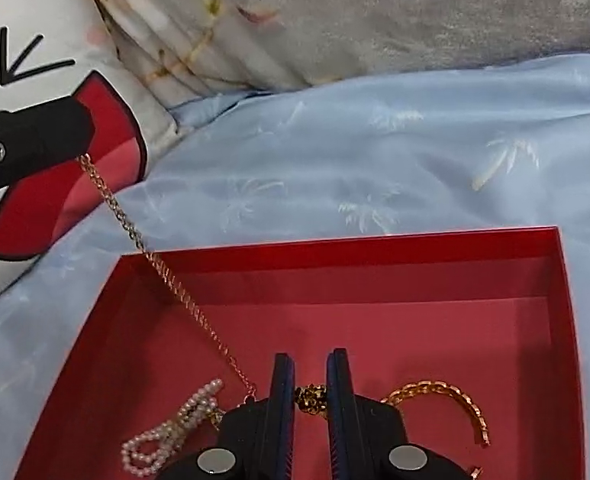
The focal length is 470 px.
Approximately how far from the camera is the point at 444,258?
21.2 cm

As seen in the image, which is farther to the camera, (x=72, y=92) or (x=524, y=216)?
(x=72, y=92)

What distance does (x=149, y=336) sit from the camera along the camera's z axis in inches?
11.28

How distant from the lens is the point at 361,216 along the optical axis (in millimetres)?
284

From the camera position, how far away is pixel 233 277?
0.26m

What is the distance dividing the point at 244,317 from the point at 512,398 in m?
0.15

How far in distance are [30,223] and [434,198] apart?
33.1 centimetres

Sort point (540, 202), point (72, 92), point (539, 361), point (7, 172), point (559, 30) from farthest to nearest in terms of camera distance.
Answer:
point (72, 92) > point (559, 30) > point (540, 202) > point (539, 361) > point (7, 172)

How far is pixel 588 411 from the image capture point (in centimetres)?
16.7

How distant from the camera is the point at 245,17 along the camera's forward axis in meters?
0.37

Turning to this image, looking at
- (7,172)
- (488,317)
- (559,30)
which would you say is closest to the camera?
(7,172)

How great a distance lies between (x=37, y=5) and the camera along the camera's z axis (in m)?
0.36

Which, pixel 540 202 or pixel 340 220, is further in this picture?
pixel 340 220

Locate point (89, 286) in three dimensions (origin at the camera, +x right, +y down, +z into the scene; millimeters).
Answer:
(-161, 35, 346)

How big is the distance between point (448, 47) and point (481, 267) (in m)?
0.20

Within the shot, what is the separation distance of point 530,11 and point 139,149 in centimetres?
34.0

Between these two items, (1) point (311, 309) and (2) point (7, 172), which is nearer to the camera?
(2) point (7, 172)

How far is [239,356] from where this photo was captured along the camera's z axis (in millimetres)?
254

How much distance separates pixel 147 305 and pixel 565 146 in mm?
273

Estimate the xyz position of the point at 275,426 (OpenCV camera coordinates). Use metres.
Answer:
(-0.004, 0.035, 0.084)

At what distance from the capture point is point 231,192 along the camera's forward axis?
32.8 centimetres

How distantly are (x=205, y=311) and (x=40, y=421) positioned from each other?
12.1cm

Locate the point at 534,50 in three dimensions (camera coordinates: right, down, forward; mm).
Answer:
(171, -138, 290)
